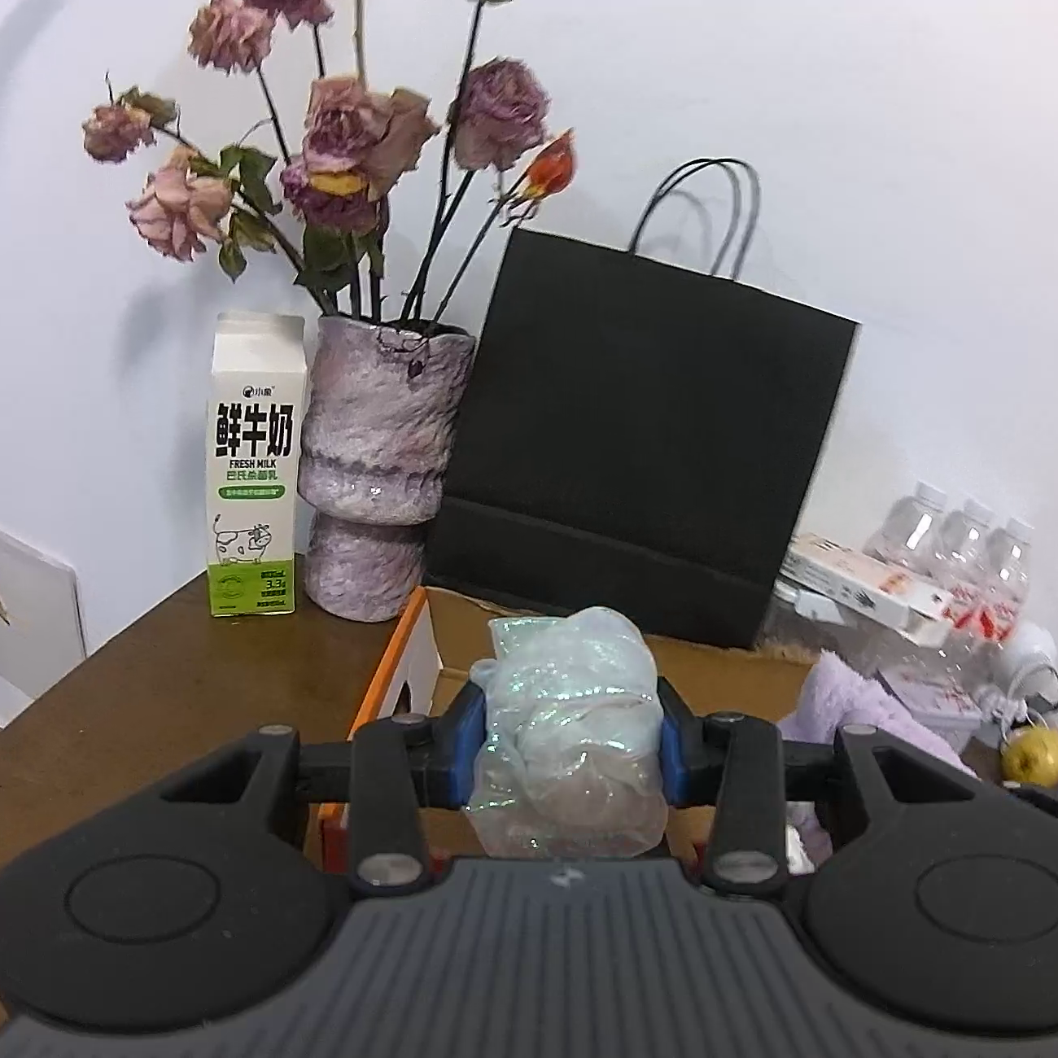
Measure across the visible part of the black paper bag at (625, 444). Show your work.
Actual size ≈ 24.9 cm
Edges: (464, 399), (804, 495)
Size in pixels = √((804 − 464)² + (495 − 399)²) = 353 px
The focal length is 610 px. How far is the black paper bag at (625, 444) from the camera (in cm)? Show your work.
Distance = focal length × actual size ÷ size in pixels = 610 × 24.9 ÷ 353 = 43.0 cm
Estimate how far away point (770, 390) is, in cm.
38.8
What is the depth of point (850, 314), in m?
0.47
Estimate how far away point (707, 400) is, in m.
0.40
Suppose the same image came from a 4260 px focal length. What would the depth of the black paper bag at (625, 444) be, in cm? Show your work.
Distance = focal length × actual size ÷ size in pixels = 4260 × 24.9 ÷ 353 = 300.5 cm
